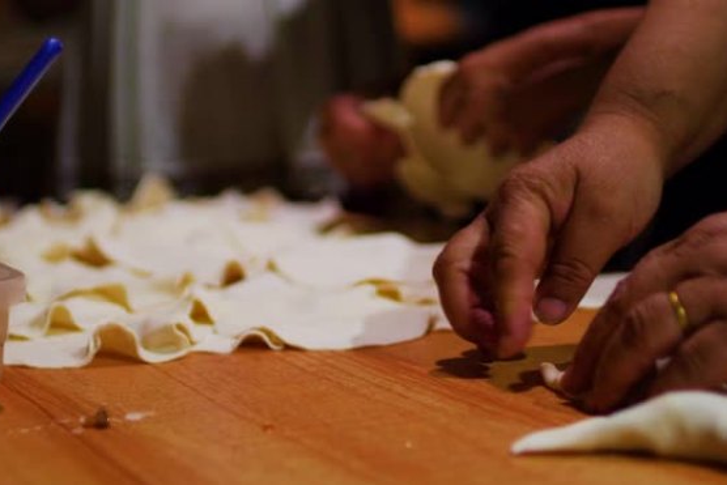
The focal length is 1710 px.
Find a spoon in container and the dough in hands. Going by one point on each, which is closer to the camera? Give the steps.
Spoon in container: at (7, 106), depth ~ 96.5 cm
Dough in hands: at (438, 147), depth ~ 163.1 cm
Comparison: 96.5 < 163.1
Closer to the camera: spoon in container
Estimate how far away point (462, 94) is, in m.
1.522
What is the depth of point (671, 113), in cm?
110.4
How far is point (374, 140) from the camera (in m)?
1.812
